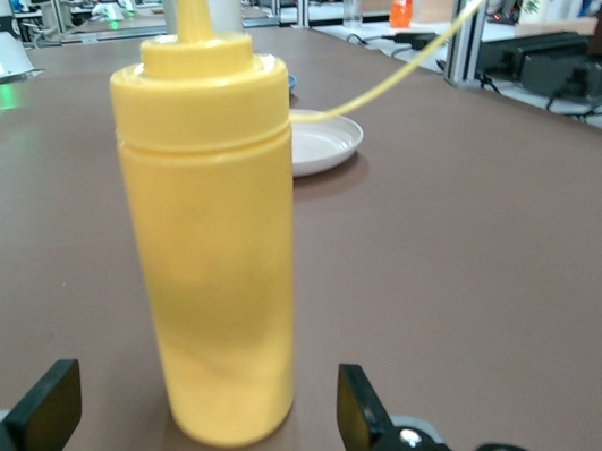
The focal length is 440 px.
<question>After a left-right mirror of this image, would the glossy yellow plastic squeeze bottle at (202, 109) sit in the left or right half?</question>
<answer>right</answer>
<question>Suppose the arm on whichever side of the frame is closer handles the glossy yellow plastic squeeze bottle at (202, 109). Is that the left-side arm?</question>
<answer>yes</answer>
